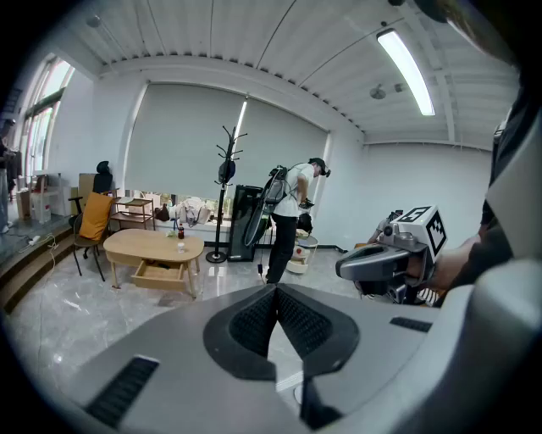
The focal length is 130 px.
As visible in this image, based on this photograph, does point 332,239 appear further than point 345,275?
Yes

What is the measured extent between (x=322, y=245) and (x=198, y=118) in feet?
11.258

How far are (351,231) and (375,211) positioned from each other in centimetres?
72.9

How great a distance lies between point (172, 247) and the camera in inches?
37.93

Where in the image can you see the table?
[150,247]

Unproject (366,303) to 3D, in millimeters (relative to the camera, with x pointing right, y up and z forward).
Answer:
(59, -53, 61)

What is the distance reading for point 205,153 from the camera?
5.665 ft

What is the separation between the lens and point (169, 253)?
890 millimetres

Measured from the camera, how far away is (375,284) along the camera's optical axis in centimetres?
16.1

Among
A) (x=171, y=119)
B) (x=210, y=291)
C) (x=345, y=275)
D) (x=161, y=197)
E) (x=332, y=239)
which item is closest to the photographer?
(x=345, y=275)

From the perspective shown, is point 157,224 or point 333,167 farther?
point 333,167

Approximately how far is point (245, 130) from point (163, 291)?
7.833 feet

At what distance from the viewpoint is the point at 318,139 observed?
7.504ft

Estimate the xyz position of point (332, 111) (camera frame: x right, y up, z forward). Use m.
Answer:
(1.130, 2.023, 1.871)

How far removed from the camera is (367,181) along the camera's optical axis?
246.9 cm

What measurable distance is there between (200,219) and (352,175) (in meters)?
3.199

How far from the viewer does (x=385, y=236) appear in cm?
19.0

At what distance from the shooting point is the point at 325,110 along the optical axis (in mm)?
1828
